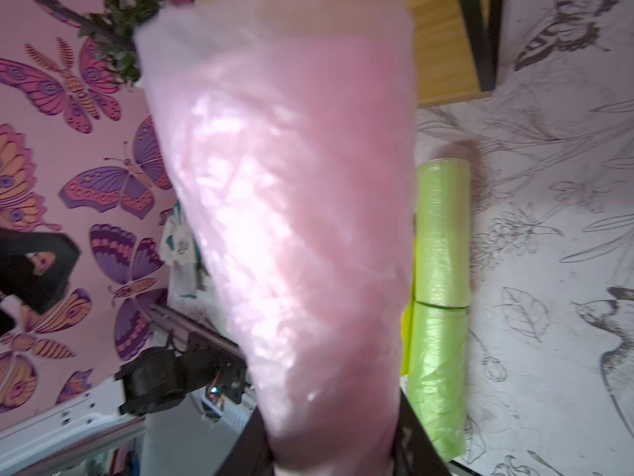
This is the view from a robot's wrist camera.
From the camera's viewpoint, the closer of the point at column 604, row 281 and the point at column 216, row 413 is the point at column 604, row 281.
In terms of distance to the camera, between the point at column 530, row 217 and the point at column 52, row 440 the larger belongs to the point at column 52, row 440.
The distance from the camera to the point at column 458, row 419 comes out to 241 mm.
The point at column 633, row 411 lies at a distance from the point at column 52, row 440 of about 635 mm.
